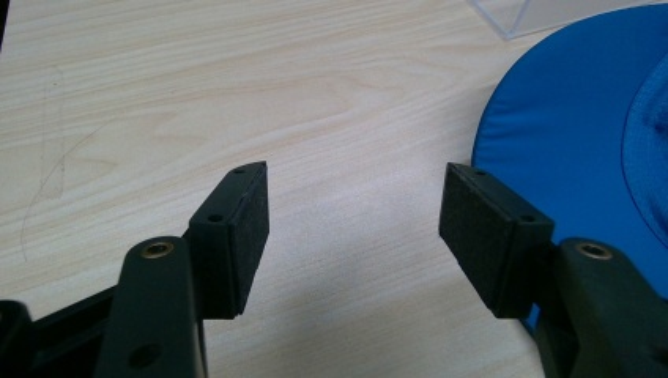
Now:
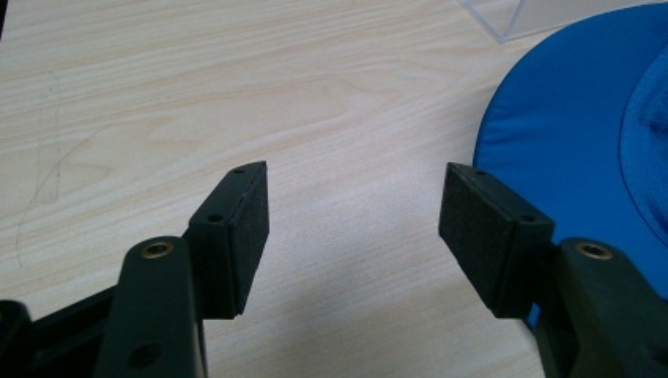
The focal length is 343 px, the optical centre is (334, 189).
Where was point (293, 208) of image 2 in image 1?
[298, 205]
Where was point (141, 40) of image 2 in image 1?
[144, 34]
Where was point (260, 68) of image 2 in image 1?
[265, 64]
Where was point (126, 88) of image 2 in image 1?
[130, 83]
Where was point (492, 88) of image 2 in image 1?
[493, 86]
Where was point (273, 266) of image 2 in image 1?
[278, 263]
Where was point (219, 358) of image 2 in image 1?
[224, 353]
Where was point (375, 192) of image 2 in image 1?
[380, 190]
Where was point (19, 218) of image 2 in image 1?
[24, 212]
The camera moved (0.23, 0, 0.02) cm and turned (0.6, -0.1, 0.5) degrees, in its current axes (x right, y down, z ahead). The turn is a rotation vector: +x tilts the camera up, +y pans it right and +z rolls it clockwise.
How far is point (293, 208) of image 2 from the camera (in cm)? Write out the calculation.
Same point in image 1: (298, 205)
Lens distortion: small
Corrected for the turn = (298, 205) rotated by (-0.6, 0.1, -0.5) degrees = (299, 209)
Disparity in x = 299 − 293 = 6 px, too small to triangulate
Depth by eye ≈ 14.9 cm
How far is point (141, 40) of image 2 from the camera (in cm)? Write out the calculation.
Same point in image 1: (144, 34)
Lens distortion: small
Corrected for the turn = (144, 34) rotated by (-0.6, 0.1, -0.5) degrees = (144, 40)
Disparity in x = 144 − 141 = 3 px, too small to triangulate
Depth by eye ≈ 20.7 cm
